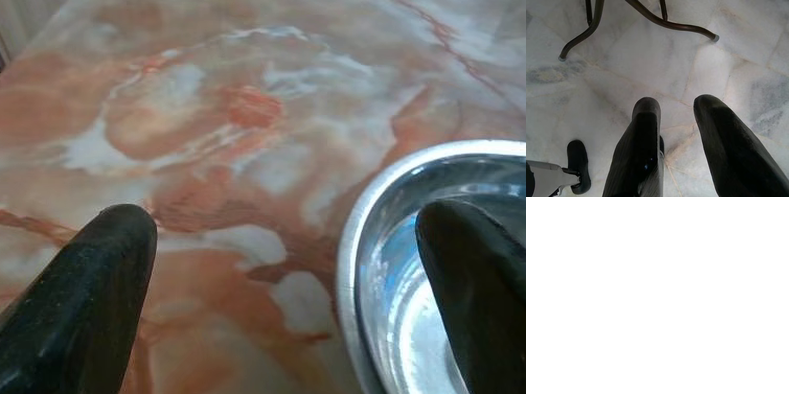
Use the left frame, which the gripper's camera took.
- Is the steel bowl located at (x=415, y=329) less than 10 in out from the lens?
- Yes.
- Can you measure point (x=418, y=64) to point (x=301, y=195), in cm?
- I'd say 16.7 cm.
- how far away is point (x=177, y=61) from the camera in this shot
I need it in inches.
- 11.5 in.
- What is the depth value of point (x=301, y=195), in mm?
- It's about 208 mm away.
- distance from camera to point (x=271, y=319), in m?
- 0.161 m from the camera.
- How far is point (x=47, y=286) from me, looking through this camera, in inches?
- 2.6 in.
